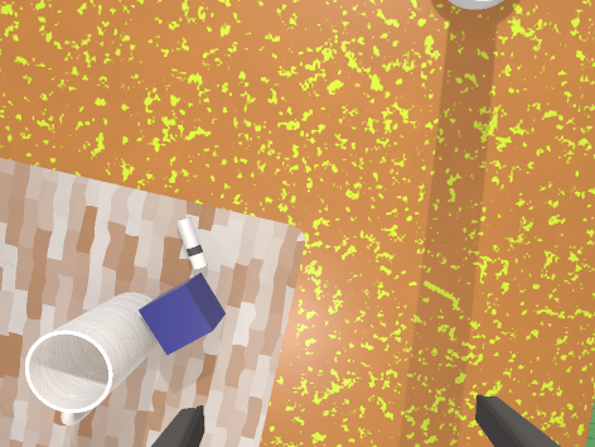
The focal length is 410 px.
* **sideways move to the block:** Left 117mm
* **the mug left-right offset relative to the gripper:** Left 211mm
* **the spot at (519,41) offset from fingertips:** Right 194mm, up 184mm, forward 292mm
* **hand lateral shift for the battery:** Left 115mm
